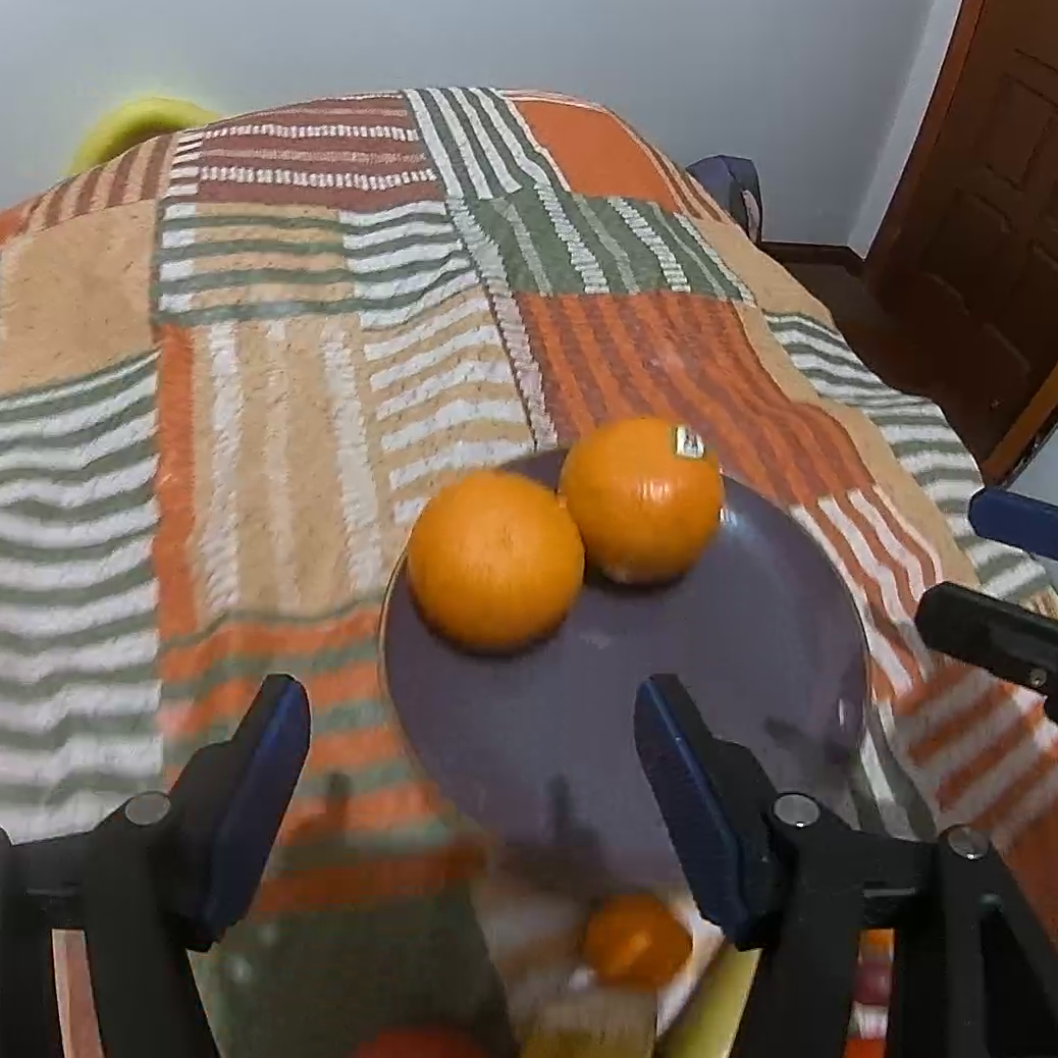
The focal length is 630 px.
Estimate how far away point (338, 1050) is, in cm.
14.2
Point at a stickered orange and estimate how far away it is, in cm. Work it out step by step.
Pixel: (642, 498)
Edge pixels: (615, 422), (679, 575)
Size in pixels = √((679 - 615)² + (575 - 422)²) = 166 px
Physical size ≈ 6.5 cm
Depth = focal length × physical size / size in pixels = 630 × 6.5 / 166 = 24.7 cm
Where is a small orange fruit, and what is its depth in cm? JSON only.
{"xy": [635, 938], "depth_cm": 15.0}
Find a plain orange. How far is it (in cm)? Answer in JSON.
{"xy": [494, 560], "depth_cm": 21.0}
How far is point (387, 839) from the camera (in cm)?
18.6
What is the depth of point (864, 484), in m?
0.302
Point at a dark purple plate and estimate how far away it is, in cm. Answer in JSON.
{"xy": [753, 649], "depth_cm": 23.9}
